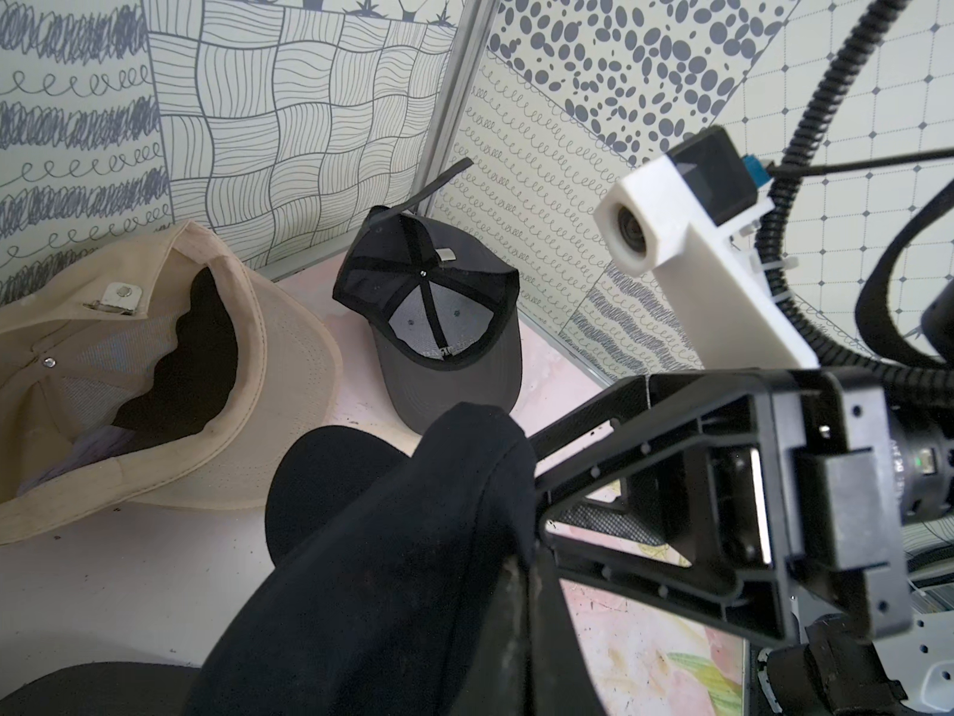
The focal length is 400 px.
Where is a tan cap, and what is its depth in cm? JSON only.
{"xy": [148, 381], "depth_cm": 35.5}
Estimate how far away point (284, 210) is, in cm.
48.5
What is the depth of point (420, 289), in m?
0.56
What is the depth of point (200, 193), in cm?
38.2
